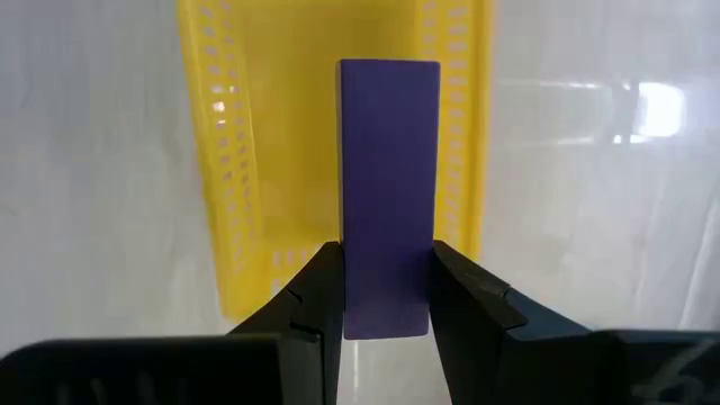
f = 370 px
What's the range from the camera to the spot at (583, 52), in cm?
20.5 cm.
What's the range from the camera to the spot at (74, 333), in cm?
20.5 cm.
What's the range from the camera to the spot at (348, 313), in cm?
9.9 cm.
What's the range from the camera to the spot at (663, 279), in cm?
27.2 cm.
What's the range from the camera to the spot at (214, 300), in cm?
21.2 cm.
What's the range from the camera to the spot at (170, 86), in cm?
17.5 cm.
